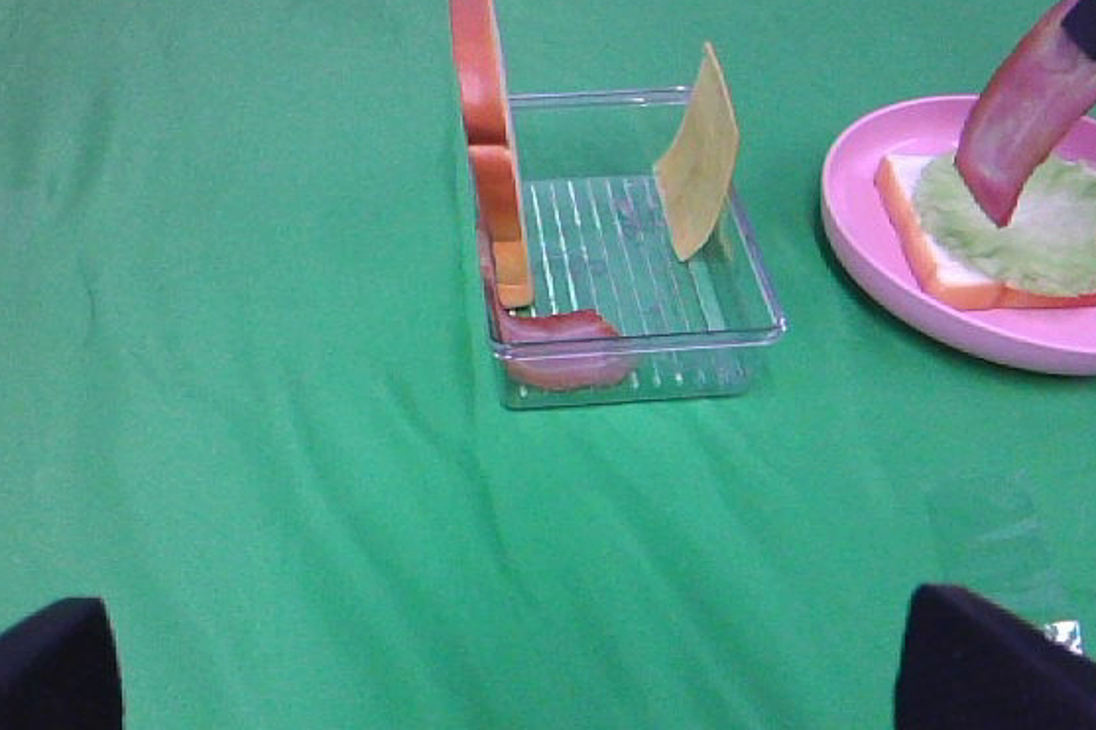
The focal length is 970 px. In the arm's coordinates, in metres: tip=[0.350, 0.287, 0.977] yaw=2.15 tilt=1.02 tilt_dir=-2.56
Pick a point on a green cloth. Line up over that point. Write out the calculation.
Green cloth: pixel (276, 565)
Where the gripper would land: below the image
Gap right in the image ≈ -0.090 m
Gap up in the image ≈ 0.146 m
Image right, in the arm's axes = (cos(yaw), sin(yaw)) = (cos(2.15), sin(2.15)) = (-0.547, 0.837)
Image up, in the arm's axes = (-sin(yaw), cos(yaw)) = (-0.837, -0.547)
Move = gap right × image right + gap up × image up = -0.090 × (-0.547, 0.837) + 0.146 × (-0.837, -0.547) = (-0.073, -0.155) m
New position = tip + move = (0.350, 0.287) + (-0.073, -0.155) = (0.277, 0.132) m
Distance to move = √((-0.073)² + (-0.155)²) = 0.171 m
Lined up before moving (within 0.02 m)? 0.171 ≥ 0.02, so no
